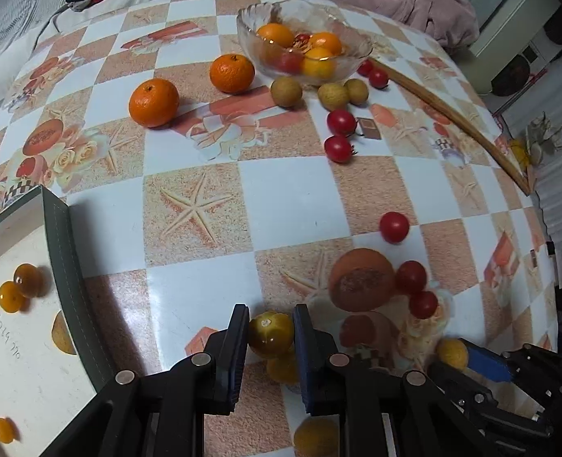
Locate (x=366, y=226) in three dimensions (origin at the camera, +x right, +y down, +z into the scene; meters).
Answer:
(0.061, -0.002, 0.171)

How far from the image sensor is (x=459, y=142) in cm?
24.1

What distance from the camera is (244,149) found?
172mm

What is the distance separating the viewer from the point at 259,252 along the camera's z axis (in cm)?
15.0

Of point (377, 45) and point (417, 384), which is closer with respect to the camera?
point (417, 384)

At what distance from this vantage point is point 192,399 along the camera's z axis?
0.183 feet

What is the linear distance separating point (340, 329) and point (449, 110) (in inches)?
11.90

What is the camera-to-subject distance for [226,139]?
0.566ft

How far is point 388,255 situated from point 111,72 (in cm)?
30.9

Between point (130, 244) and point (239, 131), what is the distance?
110 mm

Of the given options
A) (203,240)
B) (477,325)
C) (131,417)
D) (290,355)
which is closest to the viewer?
(131,417)

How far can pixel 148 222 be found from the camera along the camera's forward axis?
142mm

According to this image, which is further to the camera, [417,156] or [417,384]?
[417,156]

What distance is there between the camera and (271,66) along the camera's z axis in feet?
0.59

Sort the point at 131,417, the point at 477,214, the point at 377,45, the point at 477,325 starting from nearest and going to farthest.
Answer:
the point at 131,417 < the point at 477,325 < the point at 477,214 < the point at 377,45

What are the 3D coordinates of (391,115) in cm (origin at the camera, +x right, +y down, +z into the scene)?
(11.4, -11.7, 22.2)

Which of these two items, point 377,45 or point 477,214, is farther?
point 377,45

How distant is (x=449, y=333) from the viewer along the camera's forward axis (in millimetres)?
158

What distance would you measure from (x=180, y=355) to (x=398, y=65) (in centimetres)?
40.5

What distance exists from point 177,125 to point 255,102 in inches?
2.62

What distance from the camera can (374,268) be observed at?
162mm

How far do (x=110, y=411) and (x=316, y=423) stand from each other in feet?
0.37

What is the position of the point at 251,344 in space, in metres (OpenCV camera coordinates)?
(-0.014, 0.056, 0.112)
